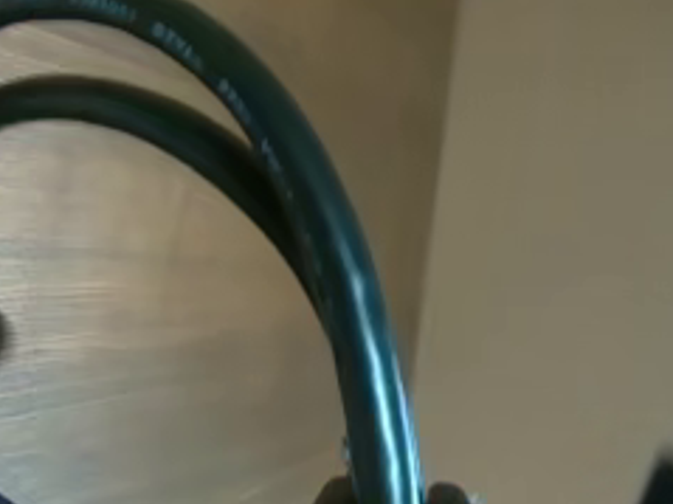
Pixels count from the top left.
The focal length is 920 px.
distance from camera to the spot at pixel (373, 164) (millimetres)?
Maybe 769 millimetres.
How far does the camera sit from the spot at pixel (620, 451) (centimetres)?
87.7 centimetres or so.
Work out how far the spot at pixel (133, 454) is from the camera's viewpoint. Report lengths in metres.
About 0.514 metres.
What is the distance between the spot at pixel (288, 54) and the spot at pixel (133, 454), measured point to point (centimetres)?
About 26.8 centimetres.
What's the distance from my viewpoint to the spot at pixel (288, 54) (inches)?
Its depth is about 23.7 inches.
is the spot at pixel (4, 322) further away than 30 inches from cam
Nope
